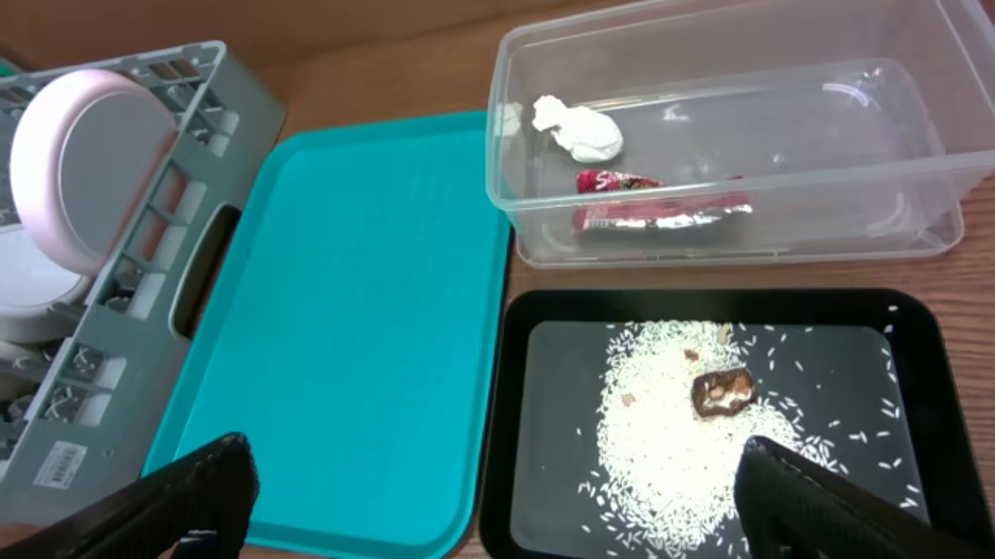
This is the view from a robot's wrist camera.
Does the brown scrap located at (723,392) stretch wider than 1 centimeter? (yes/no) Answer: yes
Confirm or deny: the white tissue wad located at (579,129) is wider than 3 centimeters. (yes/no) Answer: yes
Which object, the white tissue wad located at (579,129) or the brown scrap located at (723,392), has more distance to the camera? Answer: white tissue wad
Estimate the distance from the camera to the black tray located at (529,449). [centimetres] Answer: 36.6
